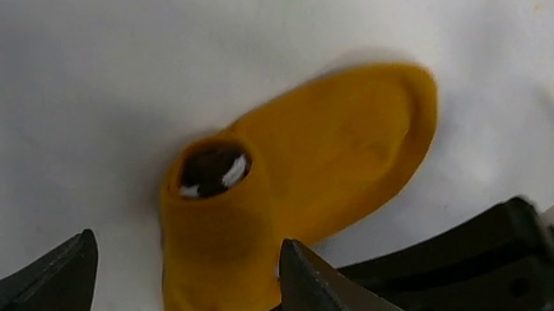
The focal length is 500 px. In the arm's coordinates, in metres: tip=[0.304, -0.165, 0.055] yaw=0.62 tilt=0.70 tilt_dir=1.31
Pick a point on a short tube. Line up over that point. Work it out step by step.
Short tube: pixel (212, 242)
Spot straight below the gripper: (123, 187)
Gap right in the picture ≈ 0.021 m
Gap up in the picture ≈ -0.016 m
Picture right, in the arm's axes = (cos(yaw), sin(yaw)) = (cos(0.62), sin(0.62)) = (0.814, 0.581)
Picture up, in the arm's axes = (-sin(yaw), cos(yaw)) = (-0.581, 0.814)
Move = gap right × picture right + gap up × picture up = 0.021 × (0.814, 0.581) + (-0.016) × (-0.581, 0.814) = (0.026, -0.001) m
New position = tip + move = (0.304, -0.165) + (0.026, -0.001) = (0.330, -0.166) m
Distance to move = √(0.026² + (-0.001)²) = 0.026 m
Lined up before moving (within 0.02 m)? 0.026 ≥ 0.02, so no
